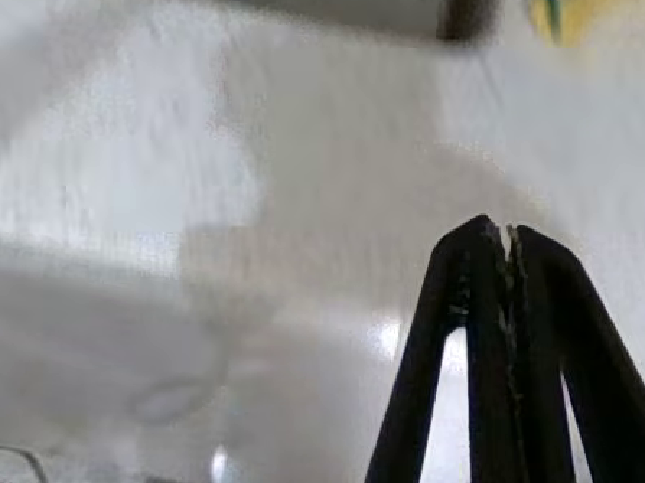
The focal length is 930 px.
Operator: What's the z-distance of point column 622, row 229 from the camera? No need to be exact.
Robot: The camera is 30 centimeters from point column 622, row 229.
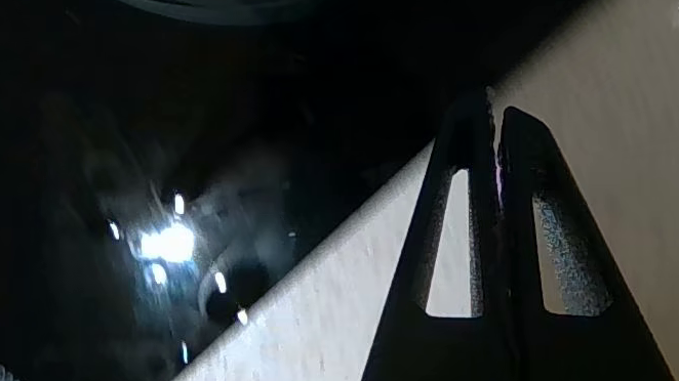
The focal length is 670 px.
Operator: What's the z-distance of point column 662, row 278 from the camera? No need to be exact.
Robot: The camera is 27 centimeters from point column 662, row 278.
